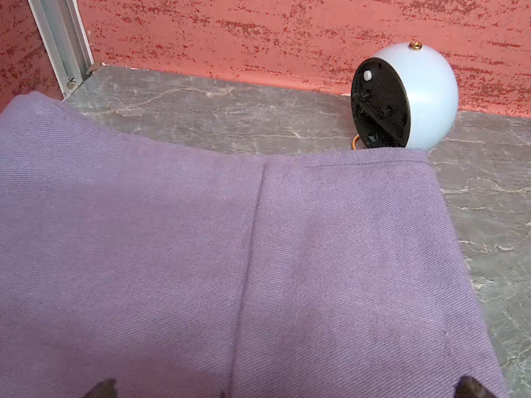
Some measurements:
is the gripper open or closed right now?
It looks open, with the dark tips far apart at the bottom corners.
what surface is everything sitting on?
grey marble-patterned surface
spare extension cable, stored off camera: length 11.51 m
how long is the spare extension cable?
The spare extension cable is 11.51 m long.
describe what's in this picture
A purple cloth lies spread over a grey marbled surface, with a pale blue rounded object with a black base tipped on its side behind it, against a reddish wall.
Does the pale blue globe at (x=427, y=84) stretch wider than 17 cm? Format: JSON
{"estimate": false}
